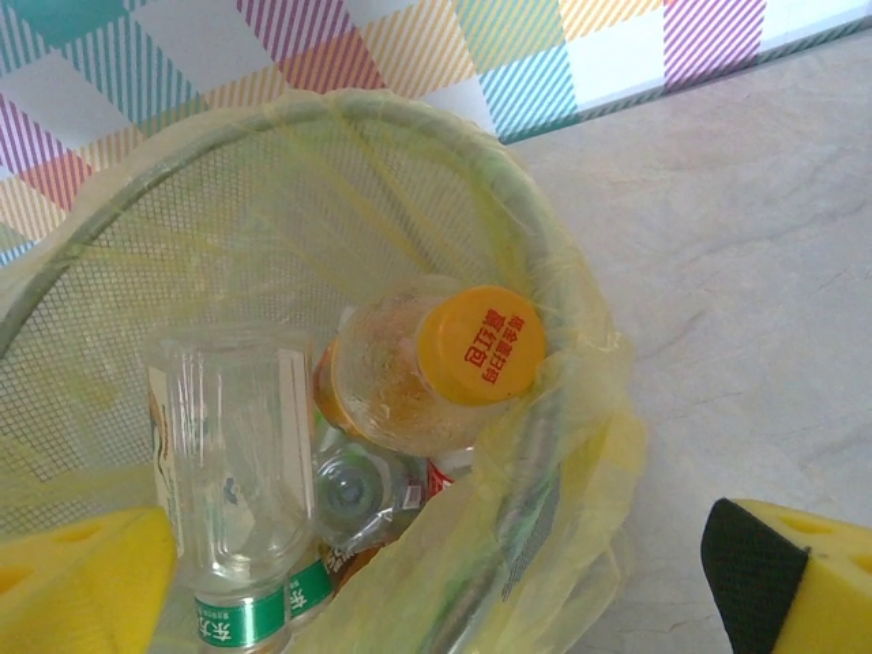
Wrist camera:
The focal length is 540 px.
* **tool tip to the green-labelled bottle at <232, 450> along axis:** 10 cm
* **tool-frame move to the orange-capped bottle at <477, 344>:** Right 1 cm, up 1 cm and forward 5 cm
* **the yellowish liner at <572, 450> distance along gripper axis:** 4 cm
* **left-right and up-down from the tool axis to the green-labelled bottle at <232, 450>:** Left 8 cm and down 6 cm
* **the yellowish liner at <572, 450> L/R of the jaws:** Right
